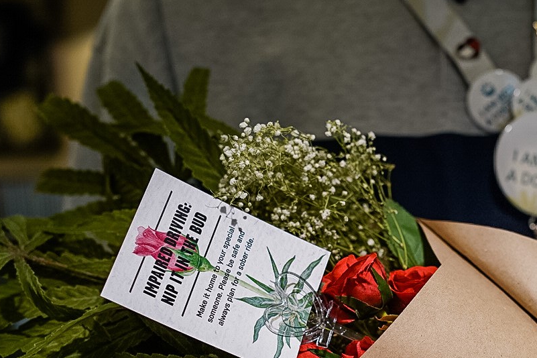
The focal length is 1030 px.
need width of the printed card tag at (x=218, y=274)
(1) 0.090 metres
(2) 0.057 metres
(2)
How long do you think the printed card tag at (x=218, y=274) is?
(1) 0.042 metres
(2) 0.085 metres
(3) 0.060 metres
(2)
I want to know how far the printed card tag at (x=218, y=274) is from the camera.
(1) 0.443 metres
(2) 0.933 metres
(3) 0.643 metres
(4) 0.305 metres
(1)
